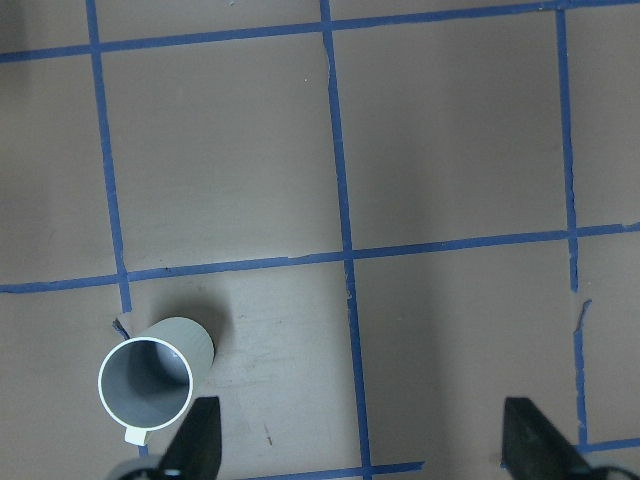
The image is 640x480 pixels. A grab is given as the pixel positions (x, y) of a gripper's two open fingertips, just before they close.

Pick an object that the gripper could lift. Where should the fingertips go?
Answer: [[125, 327], [212, 372]]

